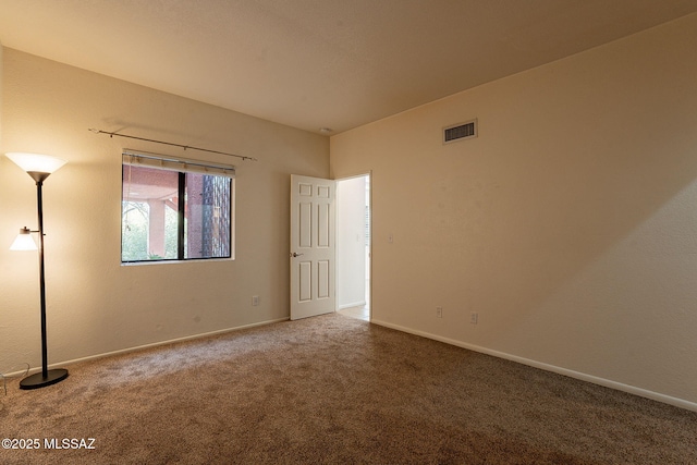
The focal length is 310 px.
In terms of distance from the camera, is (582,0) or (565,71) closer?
(582,0)

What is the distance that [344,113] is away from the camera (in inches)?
162

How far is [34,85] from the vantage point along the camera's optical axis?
2.82 metres

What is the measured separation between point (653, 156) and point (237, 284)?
14.1ft

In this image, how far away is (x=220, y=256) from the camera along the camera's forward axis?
4.07 meters

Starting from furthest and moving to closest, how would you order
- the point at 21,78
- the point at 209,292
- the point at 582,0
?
the point at 209,292 > the point at 21,78 > the point at 582,0

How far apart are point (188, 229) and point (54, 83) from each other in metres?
1.81

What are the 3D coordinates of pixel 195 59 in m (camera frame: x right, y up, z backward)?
(-1.39, 1.58, -2.85)

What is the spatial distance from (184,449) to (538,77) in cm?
400

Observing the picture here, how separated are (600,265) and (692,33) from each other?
1.78m

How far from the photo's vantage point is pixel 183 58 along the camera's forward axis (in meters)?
2.84

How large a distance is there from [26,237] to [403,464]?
3218mm

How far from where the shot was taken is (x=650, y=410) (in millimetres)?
2219

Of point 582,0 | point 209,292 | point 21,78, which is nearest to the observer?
point 582,0

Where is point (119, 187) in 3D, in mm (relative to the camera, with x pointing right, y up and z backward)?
(-2374, 462, -3248)

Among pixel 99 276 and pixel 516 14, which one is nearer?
pixel 516 14

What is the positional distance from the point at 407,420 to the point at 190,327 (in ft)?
9.09

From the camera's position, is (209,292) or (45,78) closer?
(45,78)

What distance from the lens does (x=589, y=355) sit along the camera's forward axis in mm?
2646

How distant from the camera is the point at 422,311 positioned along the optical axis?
3846mm

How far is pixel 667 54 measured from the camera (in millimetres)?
2350

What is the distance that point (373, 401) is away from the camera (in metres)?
2.30

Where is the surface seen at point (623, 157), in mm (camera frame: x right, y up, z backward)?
(2202, 602, -2512)
